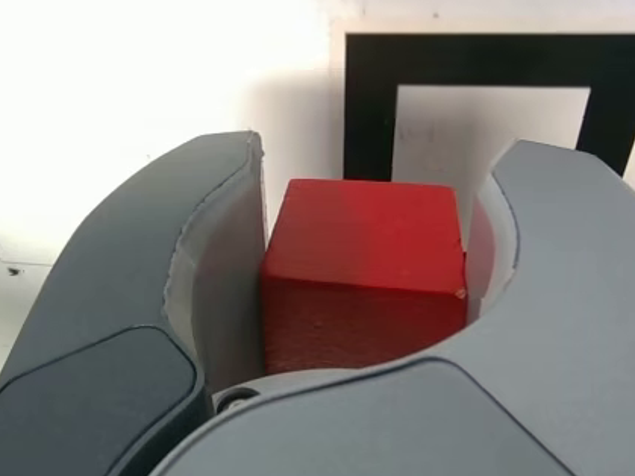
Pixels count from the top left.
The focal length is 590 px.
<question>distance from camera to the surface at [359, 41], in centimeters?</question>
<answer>19.1</answer>
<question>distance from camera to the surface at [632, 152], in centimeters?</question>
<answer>20.9</answer>
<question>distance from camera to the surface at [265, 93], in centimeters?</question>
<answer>20.5</answer>
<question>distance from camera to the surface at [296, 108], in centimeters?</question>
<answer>20.8</answer>
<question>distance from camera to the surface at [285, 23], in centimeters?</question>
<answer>18.9</answer>
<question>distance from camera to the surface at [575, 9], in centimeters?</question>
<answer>18.1</answer>
